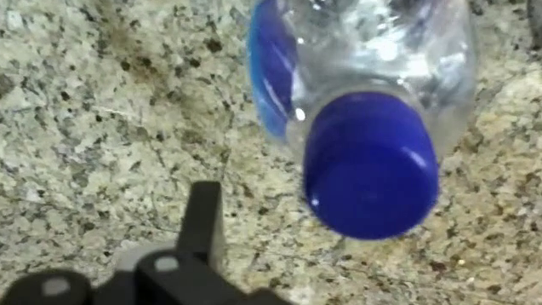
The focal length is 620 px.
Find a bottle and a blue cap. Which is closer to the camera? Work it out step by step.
Bottle: at (360, 31), depth: about 15.5 cm
Blue cap: at (371, 161), depth: about 13.2 cm
Comparison: 13.2 < 15.5
Answer: blue cap
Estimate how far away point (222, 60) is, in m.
0.322
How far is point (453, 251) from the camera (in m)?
0.381
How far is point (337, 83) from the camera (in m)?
0.153
